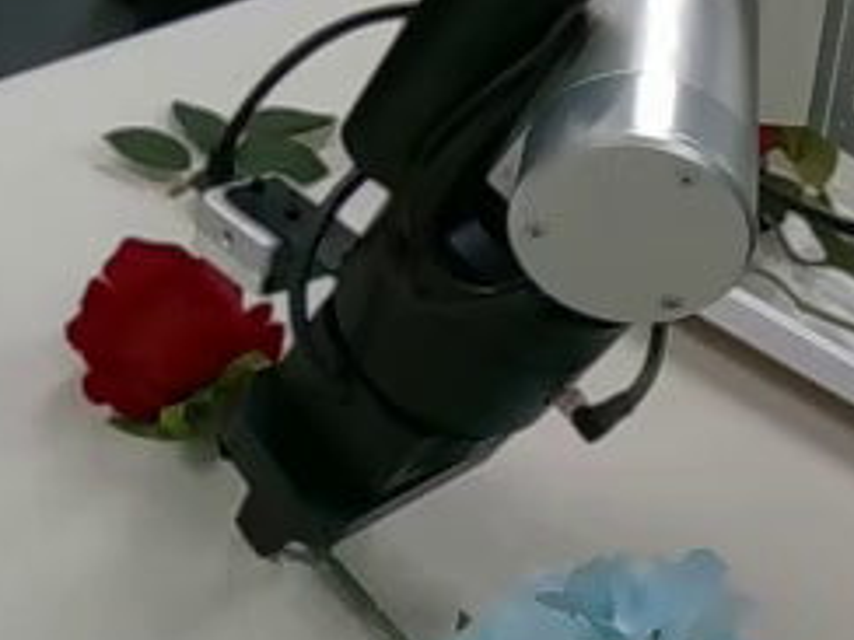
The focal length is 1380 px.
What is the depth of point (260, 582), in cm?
53.4
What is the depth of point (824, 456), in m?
0.734
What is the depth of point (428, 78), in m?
0.377
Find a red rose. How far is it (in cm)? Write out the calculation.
Position in the image: (152, 330)
Edge pixels: (116, 413), (221, 273)
Size in pixels = √((221 − 116)² + (413 − 273)²) = 175 px
Physical size ≈ 7.3 cm
Depth = focal length × physical size / size in pixels = 1380 × 7.3 / 175 = 57.6 cm
